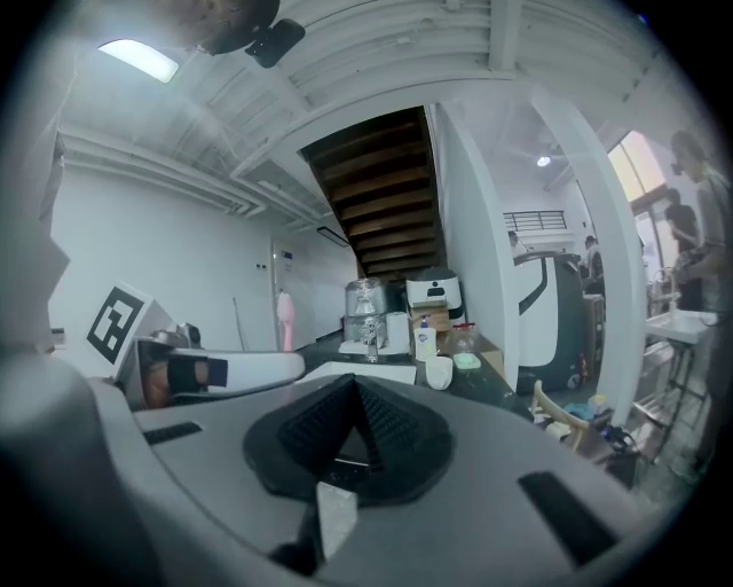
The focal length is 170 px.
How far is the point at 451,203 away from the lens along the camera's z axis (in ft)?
5.28

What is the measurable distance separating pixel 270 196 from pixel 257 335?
76.09 inches

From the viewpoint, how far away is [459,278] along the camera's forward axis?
1827mm

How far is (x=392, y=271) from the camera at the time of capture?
285.2 cm

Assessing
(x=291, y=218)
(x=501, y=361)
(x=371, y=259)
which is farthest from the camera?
(x=291, y=218)

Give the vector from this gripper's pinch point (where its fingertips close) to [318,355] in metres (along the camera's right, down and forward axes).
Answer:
(-0.250, 0.321, 0.865)

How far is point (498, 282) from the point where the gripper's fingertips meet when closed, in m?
1.08

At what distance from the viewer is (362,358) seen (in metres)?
0.84

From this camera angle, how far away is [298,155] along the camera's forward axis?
56.06 inches

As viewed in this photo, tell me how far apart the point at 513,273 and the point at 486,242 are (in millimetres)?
278

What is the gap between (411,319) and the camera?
4.794 ft

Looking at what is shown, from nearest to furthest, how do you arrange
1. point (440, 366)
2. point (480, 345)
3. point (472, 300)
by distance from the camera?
point (440, 366) → point (480, 345) → point (472, 300)

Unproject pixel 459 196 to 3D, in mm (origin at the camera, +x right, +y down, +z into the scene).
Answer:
(853, -841, 1288)

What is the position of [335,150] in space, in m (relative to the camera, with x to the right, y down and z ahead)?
(-0.281, -1.451, 1.471)

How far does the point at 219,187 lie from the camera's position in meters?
1.46

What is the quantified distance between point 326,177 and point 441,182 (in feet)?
4.65

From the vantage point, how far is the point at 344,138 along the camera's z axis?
1407mm

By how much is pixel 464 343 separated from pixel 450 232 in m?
1.45

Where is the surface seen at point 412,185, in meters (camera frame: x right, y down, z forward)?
(0.577, -1.232, 1.759)

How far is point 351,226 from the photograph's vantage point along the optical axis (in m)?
2.33

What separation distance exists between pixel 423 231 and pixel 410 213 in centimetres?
31.9

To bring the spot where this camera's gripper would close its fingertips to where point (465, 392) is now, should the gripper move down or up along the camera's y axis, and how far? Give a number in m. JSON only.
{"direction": "down", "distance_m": 0.228}

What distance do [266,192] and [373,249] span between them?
1.75 m

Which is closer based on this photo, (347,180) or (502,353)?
(502,353)

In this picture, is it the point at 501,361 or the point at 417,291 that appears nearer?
the point at 501,361

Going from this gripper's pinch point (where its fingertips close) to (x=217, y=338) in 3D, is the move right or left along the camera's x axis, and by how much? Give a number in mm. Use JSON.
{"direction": "left", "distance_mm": 1734}
